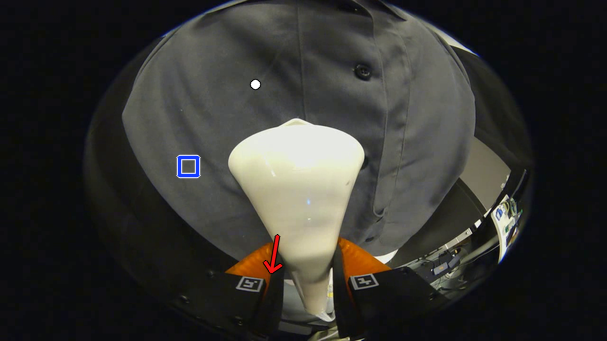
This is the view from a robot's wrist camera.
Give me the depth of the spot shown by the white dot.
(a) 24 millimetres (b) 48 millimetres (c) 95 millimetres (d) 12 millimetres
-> c
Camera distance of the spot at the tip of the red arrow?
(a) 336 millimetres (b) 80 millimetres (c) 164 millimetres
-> b
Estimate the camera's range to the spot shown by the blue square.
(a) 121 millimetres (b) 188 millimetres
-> a
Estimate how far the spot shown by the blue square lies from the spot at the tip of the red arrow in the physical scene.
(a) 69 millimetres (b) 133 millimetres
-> b
